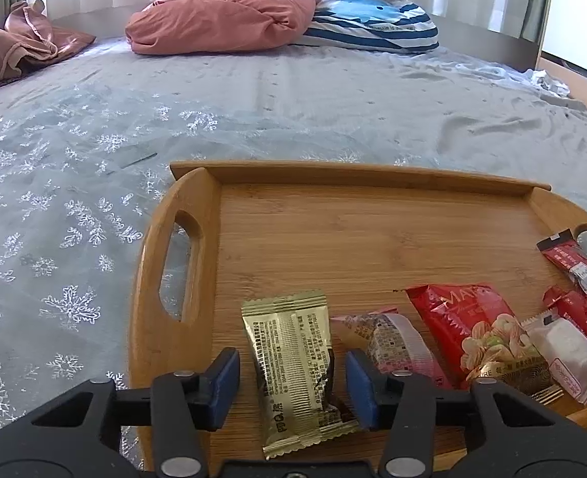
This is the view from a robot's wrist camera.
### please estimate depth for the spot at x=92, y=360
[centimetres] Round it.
17cm

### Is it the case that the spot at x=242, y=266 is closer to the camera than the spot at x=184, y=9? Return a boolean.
true

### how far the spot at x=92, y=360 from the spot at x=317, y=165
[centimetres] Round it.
23cm

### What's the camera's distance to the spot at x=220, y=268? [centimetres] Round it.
23cm

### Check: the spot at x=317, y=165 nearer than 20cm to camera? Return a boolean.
false

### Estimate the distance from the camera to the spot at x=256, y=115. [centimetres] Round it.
47cm

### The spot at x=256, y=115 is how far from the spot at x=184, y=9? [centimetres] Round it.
63cm

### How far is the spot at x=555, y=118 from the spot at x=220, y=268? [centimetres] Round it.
88cm

